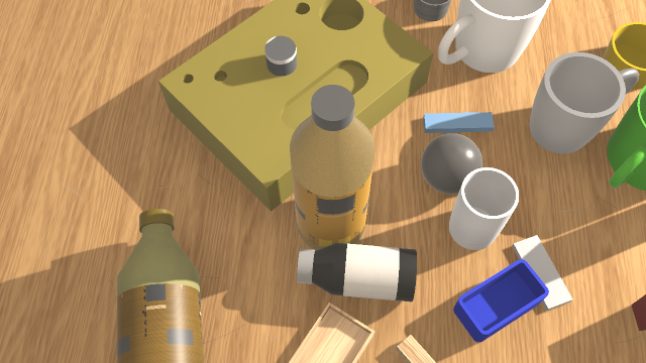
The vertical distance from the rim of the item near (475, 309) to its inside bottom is 0.024 m.
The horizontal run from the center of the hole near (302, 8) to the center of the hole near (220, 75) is 0.116 m.
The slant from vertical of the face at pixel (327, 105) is 90 deg.
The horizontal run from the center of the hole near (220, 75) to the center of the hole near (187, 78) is 0.032 m.
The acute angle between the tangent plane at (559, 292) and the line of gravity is 90 deg.
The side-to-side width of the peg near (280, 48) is 0.030 m.
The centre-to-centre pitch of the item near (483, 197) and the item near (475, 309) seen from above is 0.076 m.
